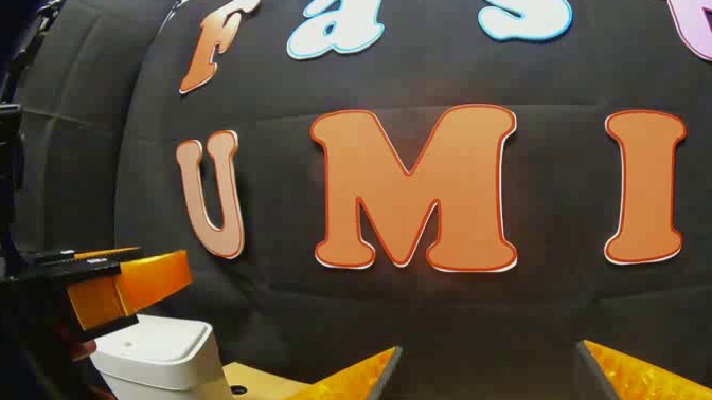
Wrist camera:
Seen from the camera, point (394, 312) lies at a depth of 23 inches.
The distance between the camera and point (231, 226) comes out to 29 inches.
Taking depth into account, point (470, 76) and point (330, 302) are 21 inches apart.
The picture puts point (563, 367) at a depth of 19 inches.
The distance between the camera and point (470, 76) comes out to 20 inches.
Measured point to point, point (247, 393) and point (231, 226) are 18 inches apart.
The camera depth at point (330, 302) is 26 inches.
distance from point (294, 339) to point (394, 312) is roughly 11 inches
